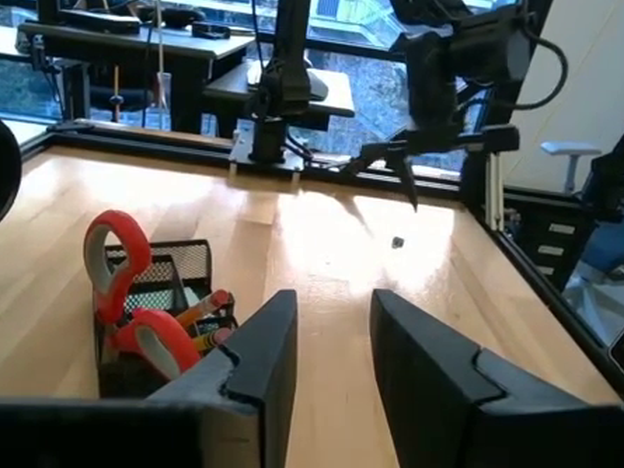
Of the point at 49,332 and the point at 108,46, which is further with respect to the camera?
the point at 108,46

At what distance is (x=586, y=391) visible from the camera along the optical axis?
16.78 inches

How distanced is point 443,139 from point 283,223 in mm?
237

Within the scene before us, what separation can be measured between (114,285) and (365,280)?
353 millimetres

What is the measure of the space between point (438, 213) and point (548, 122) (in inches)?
92.56

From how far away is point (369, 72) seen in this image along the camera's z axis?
3339 millimetres

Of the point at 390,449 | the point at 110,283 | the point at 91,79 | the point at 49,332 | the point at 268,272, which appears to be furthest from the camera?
the point at 91,79

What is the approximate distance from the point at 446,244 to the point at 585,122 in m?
2.564

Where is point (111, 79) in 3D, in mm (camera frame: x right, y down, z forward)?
(-1097, -846, 2411)

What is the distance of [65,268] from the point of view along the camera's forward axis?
0.452 meters

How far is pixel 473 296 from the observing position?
542 millimetres

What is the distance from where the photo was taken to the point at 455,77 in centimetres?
53.9

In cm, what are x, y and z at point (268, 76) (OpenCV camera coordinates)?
(-7.1, -25.3, 72.6)

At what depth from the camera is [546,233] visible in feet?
2.864

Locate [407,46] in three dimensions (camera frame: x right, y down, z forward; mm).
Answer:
(113, -224, 549)

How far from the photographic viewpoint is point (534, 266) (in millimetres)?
633

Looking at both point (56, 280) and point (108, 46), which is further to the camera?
point (108, 46)

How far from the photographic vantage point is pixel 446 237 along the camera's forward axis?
68.6cm

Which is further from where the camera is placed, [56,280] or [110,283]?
[56,280]

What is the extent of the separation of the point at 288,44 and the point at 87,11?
0.687 meters

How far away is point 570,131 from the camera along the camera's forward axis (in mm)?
2724

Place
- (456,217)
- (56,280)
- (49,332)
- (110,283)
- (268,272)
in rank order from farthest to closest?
1. (456,217)
2. (268,272)
3. (56,280)
4. (49,332)
5. (110,283)

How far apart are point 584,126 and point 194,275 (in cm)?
291.5
